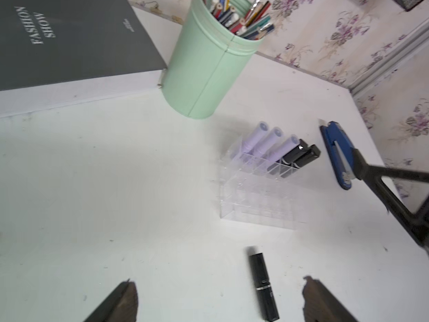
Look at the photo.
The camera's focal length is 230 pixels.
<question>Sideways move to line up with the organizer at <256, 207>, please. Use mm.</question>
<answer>Something like 57 mm right.</answer>
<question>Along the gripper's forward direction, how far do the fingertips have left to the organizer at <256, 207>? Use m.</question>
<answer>Around 0.242 m to go.</answer>
